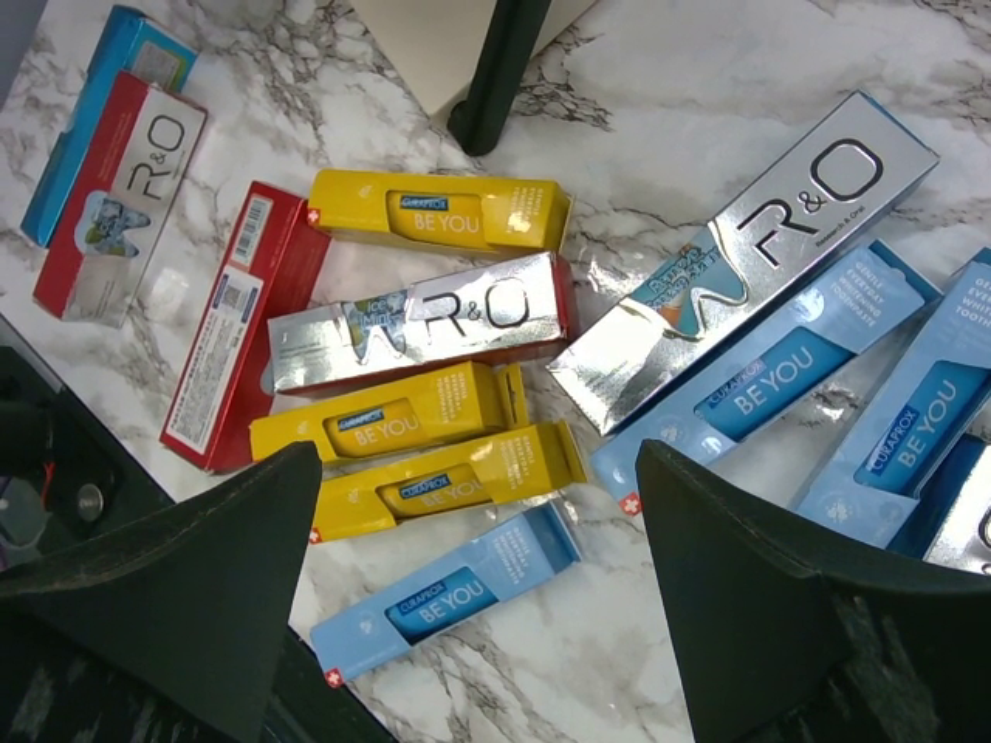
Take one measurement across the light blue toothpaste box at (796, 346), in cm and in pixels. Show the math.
Physical span ≈ 16.7 cm
Endpoints: (608, 488), (906, 265)
Span in the image = √((906 - 608)² + (488 - 265)²) = 372 px
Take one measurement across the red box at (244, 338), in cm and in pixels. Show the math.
Physical span ≈ 18.4 cm
Endpoints: (199, 467), (295, 197)
Span in the image = √((295 - 199)² + (467 - 197)²) = 287 px
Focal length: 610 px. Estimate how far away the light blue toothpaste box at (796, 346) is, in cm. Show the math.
Distance = focal length × physical span / span in the image = 610 × 16.7 / 372 = 27.4 cm
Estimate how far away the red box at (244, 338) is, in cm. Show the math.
Distance = focal length × physical span / span in the image = 610 × 18.4 / 287 = 39.1 cm
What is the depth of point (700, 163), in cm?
32.3
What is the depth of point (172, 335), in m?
0.47
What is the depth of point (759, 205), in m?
0.27
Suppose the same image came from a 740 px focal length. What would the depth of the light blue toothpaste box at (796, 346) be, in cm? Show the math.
Distance = focal length × physical span / span in the image = 740 × 16.7 / 372 = 33.2 cm
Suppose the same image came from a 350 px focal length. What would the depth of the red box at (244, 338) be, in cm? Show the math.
Distance = focal length × physical span / span in the image = 350 × 18.4 / 287 = 22.4 cm
